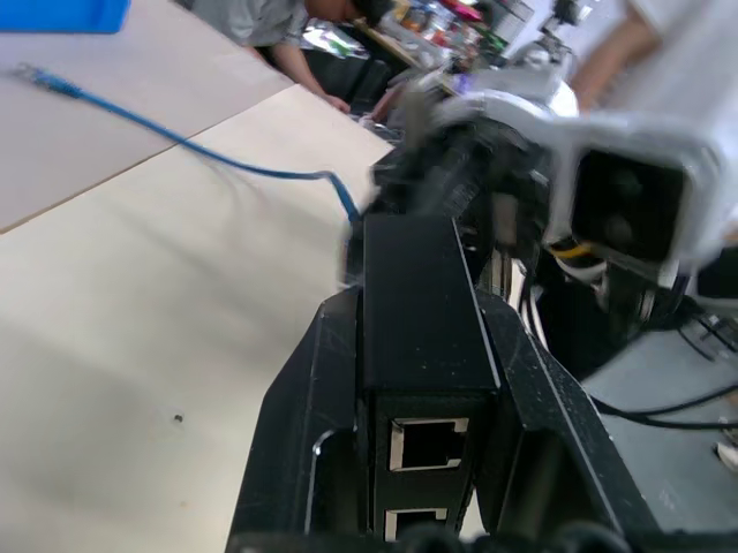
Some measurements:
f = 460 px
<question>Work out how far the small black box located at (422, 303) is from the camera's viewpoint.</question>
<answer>7.3 cm.</answer>
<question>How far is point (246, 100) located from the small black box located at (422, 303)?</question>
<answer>53.8 cm.</answer>
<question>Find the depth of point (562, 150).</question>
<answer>14.7 cm.</answer>
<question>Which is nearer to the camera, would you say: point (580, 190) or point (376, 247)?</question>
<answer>Point (376, 247).</answer>
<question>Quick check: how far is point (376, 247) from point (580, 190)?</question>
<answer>9.4 cm.</answer>
